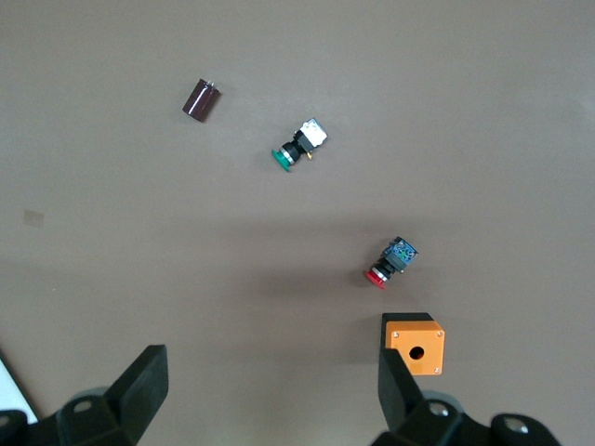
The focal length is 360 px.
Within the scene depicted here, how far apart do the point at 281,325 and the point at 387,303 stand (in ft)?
0.569

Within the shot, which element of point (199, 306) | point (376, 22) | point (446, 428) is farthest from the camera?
point (199, 306)

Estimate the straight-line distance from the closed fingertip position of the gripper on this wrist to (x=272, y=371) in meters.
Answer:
0.469

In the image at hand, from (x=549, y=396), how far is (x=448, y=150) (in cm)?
45.3

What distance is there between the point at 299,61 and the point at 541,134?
1.214 ft

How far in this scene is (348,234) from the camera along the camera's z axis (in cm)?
55.3

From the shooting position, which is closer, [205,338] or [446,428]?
[446,428]

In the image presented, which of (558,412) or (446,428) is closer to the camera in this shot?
(446,428)

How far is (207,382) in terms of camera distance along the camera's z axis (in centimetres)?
59.8

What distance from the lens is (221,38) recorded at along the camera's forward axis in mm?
503

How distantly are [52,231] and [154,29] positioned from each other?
0.342 metres

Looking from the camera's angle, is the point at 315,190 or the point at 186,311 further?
the point at 186,311

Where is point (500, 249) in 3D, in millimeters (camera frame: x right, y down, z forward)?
(313, 39, 557)

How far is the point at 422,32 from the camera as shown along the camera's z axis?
19.72 inches

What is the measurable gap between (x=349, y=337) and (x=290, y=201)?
24.2 centimetres

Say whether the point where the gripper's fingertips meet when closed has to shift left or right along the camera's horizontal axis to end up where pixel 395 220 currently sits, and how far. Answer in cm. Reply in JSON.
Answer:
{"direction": "right", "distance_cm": 15.7}

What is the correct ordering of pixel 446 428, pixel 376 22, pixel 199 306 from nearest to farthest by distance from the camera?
pixel 446 428 → pixel 376 22 → pixel 199 306

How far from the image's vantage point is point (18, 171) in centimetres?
53.8

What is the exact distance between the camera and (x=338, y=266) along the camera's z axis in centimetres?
56.2

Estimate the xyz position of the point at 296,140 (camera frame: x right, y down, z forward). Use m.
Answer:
(-0.005, -0.118, 0.509)

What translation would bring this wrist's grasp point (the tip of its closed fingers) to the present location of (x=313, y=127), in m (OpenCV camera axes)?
(0.030, -0.194, 0.336)

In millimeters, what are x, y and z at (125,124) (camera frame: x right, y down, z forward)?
(-257, -146, 525)

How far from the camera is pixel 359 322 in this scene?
57.9 centimetres

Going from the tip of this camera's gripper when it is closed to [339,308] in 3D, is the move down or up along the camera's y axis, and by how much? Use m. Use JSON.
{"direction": "down", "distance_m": 0.075}

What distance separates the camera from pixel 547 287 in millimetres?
567

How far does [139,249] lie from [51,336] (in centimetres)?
21.7

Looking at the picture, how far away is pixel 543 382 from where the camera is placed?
1.955 feet
